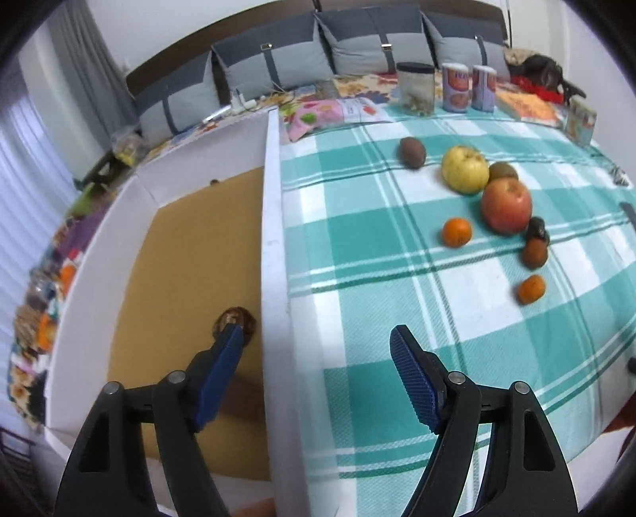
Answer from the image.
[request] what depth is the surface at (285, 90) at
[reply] About 101.0 cm.
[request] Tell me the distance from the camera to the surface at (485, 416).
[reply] About 5.6 cm.
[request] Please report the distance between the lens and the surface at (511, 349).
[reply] About 15.8 cm.
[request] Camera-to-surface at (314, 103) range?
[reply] About 45.7 cm.
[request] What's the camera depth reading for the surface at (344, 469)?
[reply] About 14.2 cm.
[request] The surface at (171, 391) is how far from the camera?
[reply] About 6.2 cm.
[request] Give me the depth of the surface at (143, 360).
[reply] About 22.9 cm.
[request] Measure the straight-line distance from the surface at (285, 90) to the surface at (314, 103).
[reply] About 77.0 cm.
